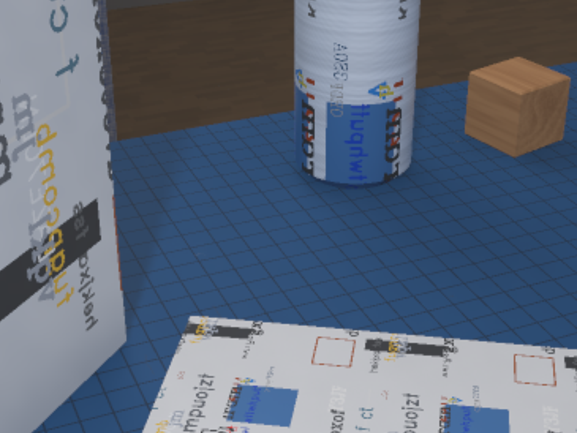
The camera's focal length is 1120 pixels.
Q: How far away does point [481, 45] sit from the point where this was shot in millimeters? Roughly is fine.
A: 2659
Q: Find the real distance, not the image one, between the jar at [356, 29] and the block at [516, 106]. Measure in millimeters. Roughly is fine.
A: 115
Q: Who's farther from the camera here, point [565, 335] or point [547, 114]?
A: point [547, 114]
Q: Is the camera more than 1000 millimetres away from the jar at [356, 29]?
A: No.
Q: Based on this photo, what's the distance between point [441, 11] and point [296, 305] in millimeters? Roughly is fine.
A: 2483
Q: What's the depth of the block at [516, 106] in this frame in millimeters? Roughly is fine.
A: 593
